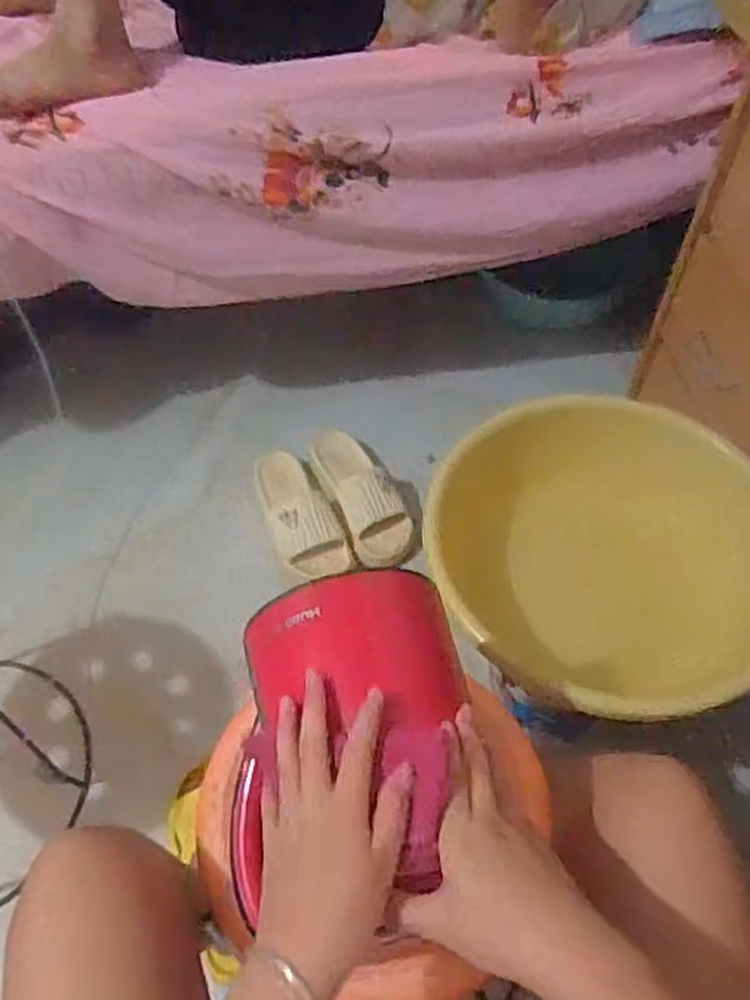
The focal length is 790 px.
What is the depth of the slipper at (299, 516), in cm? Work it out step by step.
Edges: (278, 450), (322, 577)
True size across the line of sight ≈ 21.1 cm
Size in pixels = √((322 − 278)² + (577 − 450)²) = 134 px
Distance = focal length × true size / size in pixels = 790 × 21.1 / 134 = 124.4 cm
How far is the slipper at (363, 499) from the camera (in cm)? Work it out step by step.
Edges: (332, 431), (400, 565)
True size across the line of sight ≈ 24.0 cm
Size in pixels = √((400 − 332)² + (565 − 431)²) = 150 px
Distance = focal length × true size / size in pixels = 790 × 24.0 / 150 = 126.4 cm
